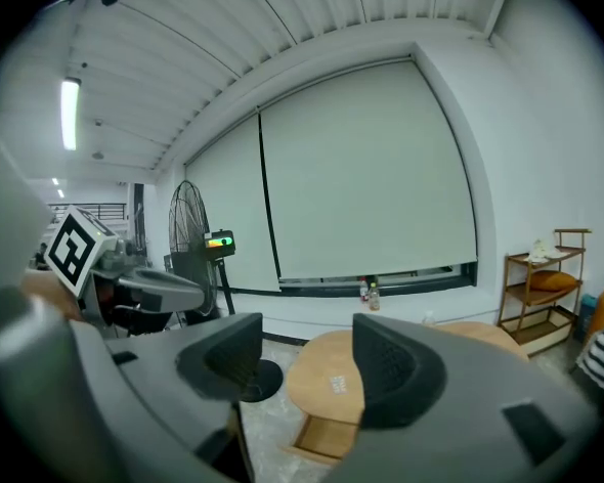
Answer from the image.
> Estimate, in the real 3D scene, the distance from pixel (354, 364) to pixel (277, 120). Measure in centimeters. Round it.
Around 207 cm, point to point.
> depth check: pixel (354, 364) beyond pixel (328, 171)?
nope
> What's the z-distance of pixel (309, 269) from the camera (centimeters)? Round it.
Looks like 140 cm.
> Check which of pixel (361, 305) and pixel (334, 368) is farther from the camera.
Pixel (361, 305) lies farther out.
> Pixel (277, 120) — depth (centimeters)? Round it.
Approximately 139 cm.
